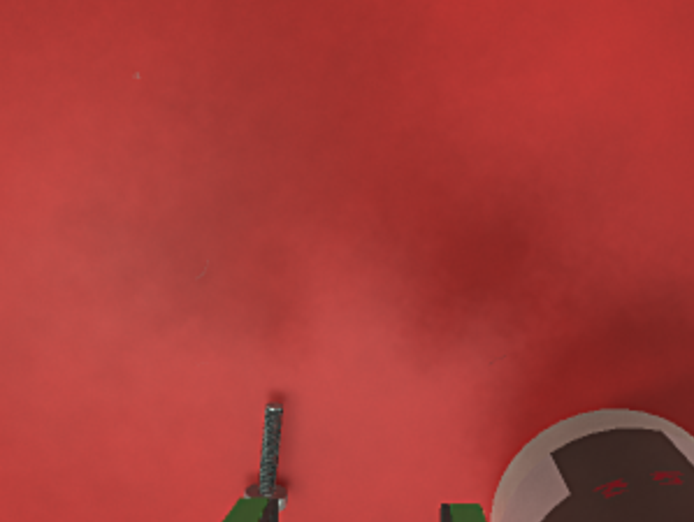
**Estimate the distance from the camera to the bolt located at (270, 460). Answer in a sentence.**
It's 21.6cm away.

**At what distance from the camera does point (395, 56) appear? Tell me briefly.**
Depth: 20.6cm.

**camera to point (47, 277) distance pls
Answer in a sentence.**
I'd say 22.0cm.

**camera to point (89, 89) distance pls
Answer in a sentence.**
I'd estimate 21.2cm.

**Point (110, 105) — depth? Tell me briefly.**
21.3cm or so.

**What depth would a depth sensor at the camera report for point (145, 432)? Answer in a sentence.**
I'd estimate 22.5cm.

